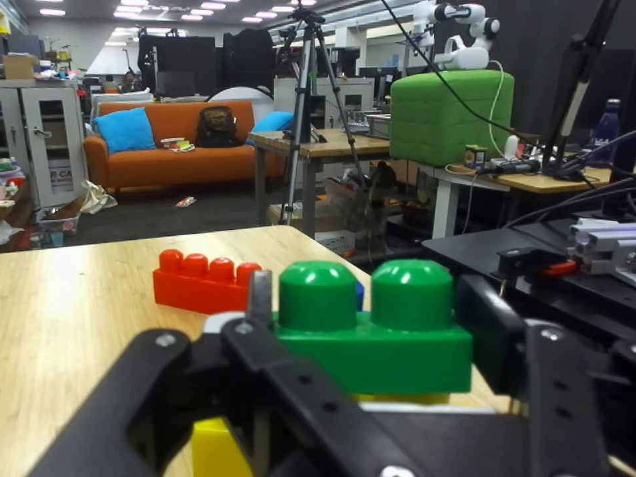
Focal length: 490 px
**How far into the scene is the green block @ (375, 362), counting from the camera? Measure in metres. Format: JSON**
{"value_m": 0.15}

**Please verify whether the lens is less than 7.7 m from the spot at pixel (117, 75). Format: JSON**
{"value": true}

